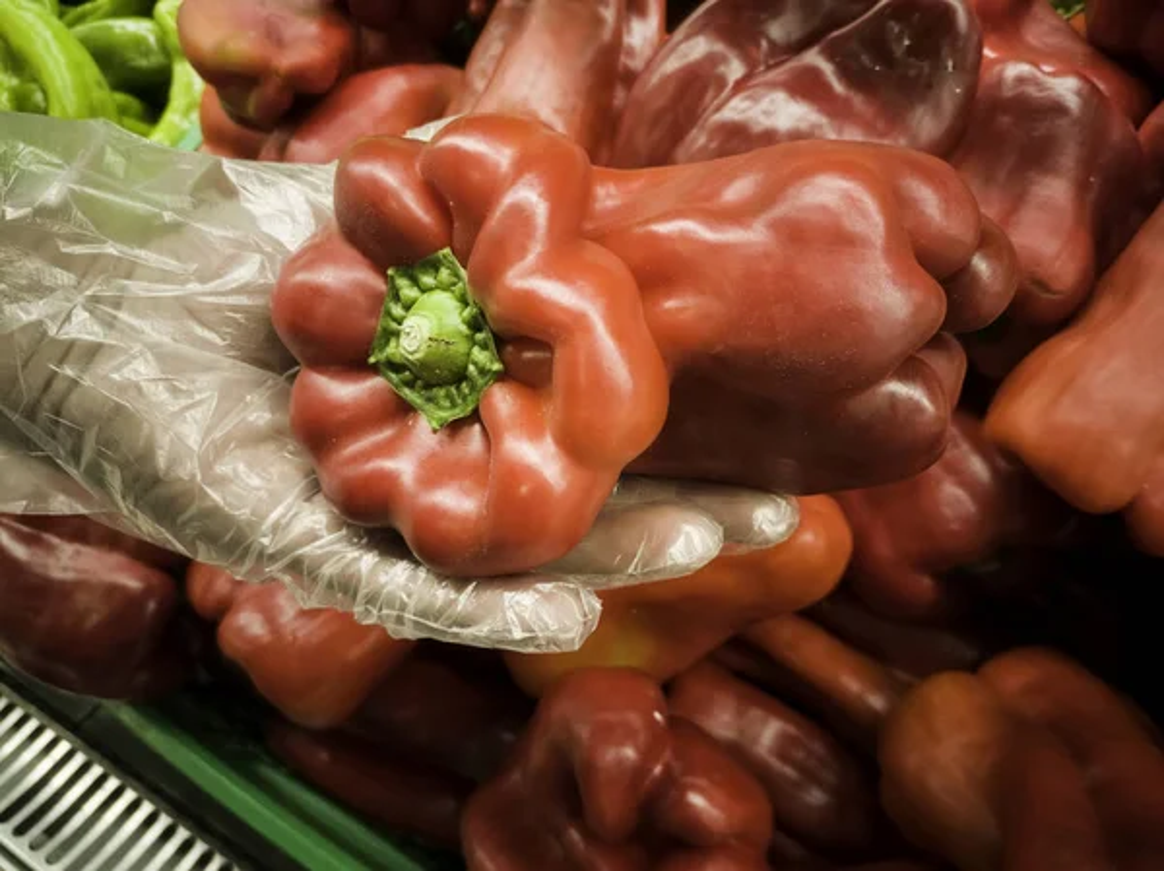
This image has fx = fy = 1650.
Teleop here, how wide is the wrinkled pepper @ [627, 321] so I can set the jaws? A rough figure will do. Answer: 8 centimeters
